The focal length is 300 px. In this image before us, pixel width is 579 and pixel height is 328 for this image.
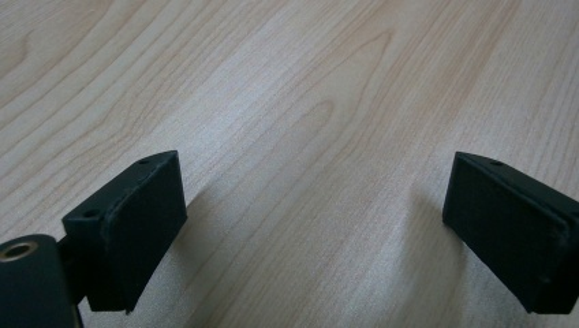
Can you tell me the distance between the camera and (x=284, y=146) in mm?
109

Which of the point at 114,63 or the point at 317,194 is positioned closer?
the point at 317,194

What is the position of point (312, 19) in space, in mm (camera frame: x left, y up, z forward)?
(-11, 67, 138)

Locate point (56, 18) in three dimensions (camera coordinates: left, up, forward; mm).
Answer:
(109, 68, 139)

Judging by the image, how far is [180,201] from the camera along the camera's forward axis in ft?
0.28

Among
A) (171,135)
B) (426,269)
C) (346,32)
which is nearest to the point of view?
(426,269)

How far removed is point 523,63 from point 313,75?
0.09 meters

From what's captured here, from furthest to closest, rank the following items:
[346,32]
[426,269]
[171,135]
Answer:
[346,32]
[171,135]
[426,269]

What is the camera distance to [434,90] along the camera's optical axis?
0.392 ft

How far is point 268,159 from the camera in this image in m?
0.11

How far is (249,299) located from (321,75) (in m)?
0.09

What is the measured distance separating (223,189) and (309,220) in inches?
1.23

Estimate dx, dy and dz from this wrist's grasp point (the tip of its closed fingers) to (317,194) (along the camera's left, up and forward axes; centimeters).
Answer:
(0.1, -0.4, -1.1)

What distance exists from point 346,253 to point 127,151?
85 mm

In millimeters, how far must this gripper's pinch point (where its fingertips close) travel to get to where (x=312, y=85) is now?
39

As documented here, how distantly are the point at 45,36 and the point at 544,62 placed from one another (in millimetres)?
221

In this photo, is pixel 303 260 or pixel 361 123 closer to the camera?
pixel 303 260

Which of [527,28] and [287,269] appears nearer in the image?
[287,269]

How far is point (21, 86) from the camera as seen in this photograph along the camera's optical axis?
12.1 centimetres

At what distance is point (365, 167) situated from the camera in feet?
0.35

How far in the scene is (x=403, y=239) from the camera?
0.09 meters

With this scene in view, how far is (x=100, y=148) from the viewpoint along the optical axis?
10.9 cm

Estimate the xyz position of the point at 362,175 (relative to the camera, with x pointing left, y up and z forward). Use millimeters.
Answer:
(-26, -4, 104)

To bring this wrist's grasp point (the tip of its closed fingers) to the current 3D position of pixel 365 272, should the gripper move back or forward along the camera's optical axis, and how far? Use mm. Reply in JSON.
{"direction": "back", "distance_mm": 22}

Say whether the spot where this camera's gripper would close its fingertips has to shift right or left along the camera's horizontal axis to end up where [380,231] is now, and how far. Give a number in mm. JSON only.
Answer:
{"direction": "right", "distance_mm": 19}

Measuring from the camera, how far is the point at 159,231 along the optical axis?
7.2cm

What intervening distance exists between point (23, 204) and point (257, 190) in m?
0.08
